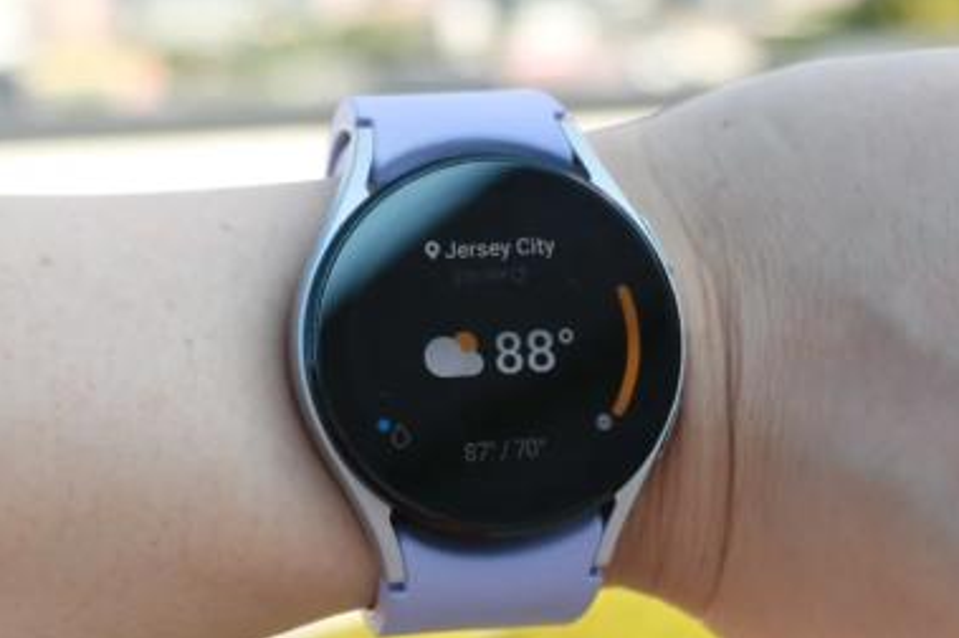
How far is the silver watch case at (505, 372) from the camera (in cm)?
22.1
